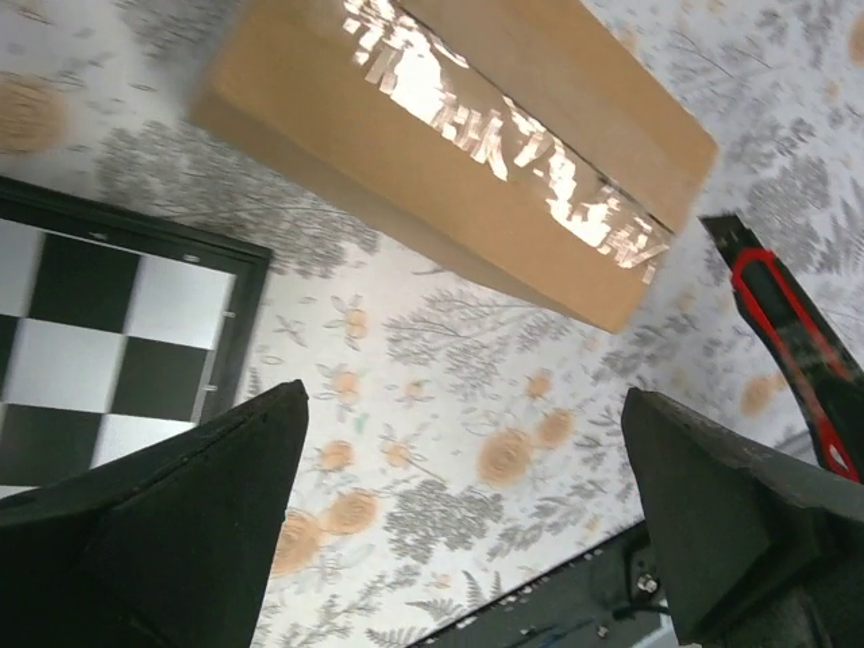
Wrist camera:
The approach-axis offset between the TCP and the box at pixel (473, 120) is 8.9 centimeters.
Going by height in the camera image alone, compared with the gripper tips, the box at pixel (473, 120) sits higher.
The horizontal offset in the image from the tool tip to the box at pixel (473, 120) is 0.2 centimeters right.
